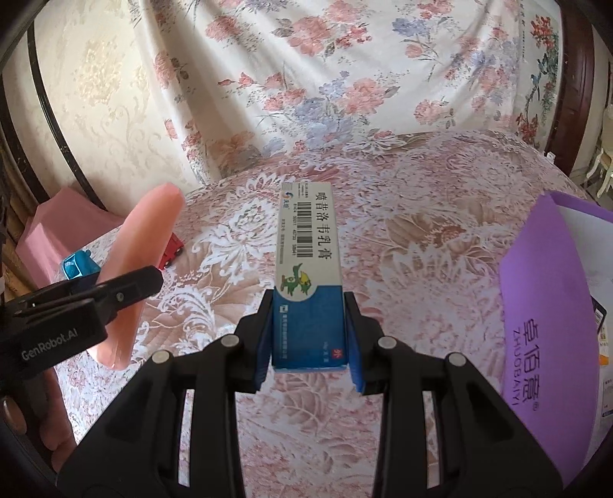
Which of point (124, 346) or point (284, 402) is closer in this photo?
point (124, 346)

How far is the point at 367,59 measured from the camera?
452 mm

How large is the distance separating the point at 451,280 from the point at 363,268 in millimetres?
95

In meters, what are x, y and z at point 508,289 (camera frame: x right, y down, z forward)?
(0.201, 0.052, 0.171)

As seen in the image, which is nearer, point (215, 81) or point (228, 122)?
point (215, 81)

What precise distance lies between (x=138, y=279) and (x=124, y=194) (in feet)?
2.64

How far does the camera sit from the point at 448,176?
0.32 meters

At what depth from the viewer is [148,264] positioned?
5.12 inches

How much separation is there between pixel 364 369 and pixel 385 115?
677 mm

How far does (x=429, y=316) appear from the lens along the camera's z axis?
0.629ft

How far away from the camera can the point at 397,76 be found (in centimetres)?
49.4

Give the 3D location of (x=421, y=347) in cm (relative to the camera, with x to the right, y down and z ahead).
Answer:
(9.8, 9.5, 17.5)

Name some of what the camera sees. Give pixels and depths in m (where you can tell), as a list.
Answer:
- pink cushion [58, 222]
- pink case [142, 261]: 0.126 m
- purple container [552, 318]

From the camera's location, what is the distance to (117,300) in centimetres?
9.3

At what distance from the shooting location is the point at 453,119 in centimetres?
61.0

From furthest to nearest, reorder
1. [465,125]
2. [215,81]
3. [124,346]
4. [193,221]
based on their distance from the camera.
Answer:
1. [465,125]
2. [215,81]
3. [193,221]
4. [124,346]

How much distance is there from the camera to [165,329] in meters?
0.23

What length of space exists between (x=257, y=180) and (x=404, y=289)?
11.50 inches
